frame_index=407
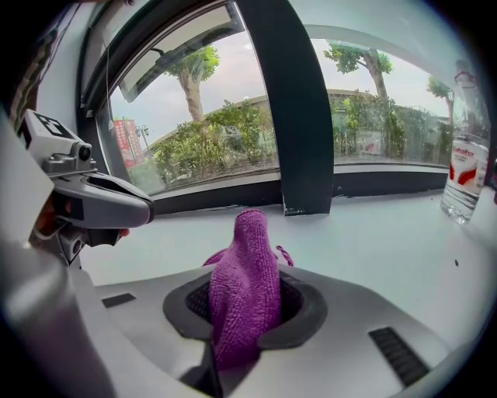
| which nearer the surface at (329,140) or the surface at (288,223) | The surface at (329,140). |
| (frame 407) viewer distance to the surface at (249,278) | 66 mm. |
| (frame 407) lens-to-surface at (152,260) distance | 160 mm. |
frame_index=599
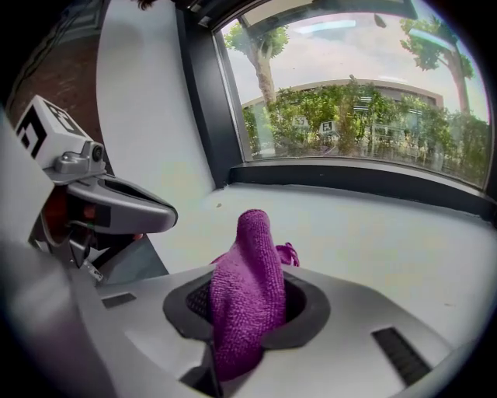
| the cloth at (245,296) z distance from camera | 55 mm. |
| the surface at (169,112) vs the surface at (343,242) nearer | The surface at (343,242). |
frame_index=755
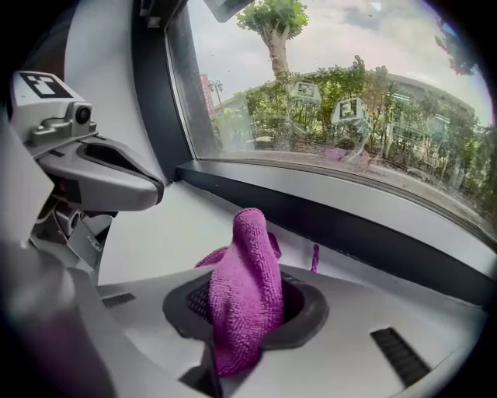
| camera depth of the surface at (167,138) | 314 mm. |
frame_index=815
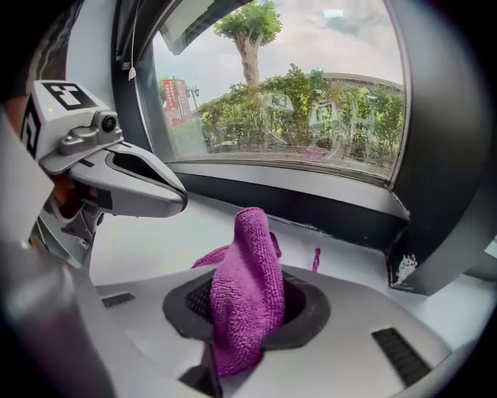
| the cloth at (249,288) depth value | 58 mm. |
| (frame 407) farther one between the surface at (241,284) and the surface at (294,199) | The surface at (294,199). |
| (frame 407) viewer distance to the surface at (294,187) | 162 mm. |
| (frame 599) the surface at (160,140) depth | 228 mm. |
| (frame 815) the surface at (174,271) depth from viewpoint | 114 mm. |
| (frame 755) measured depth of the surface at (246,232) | 92 mm. |
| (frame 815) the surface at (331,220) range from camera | 111 mm. |
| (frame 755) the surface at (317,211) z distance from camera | 101 mm. |
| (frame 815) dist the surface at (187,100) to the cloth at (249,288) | 427 mm. |
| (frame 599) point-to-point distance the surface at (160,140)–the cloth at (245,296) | 344 mm. |
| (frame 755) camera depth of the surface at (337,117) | 111 mm. |
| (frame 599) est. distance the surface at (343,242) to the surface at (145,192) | 244 mm. |
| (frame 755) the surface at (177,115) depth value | 306 mm. |
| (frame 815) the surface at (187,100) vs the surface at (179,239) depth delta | 93 mm. |
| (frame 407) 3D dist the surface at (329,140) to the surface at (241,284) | 178 mm. |
